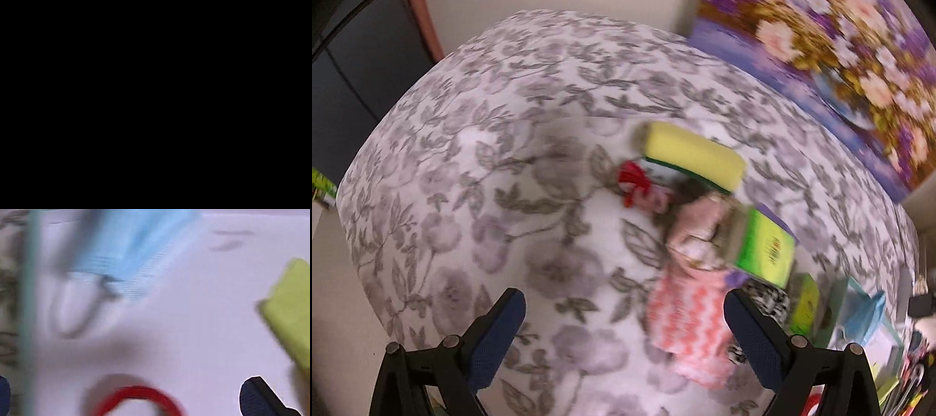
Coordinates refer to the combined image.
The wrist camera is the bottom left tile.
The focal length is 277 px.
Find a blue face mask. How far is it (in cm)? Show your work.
Location: (140, 231)
Edge pixels: (97, 215), (173, 257)
Apparent span = sqrt((173 - 97)^2 + (257 - 215)^2) = 87 px
True span ≈ 5.7 cm
Depth = focal length * true span / apparent span = 277 * 5.7 / 87 = 18.1 cm
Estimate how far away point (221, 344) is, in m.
0.181
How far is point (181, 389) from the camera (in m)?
0.171
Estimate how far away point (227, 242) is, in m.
0.209
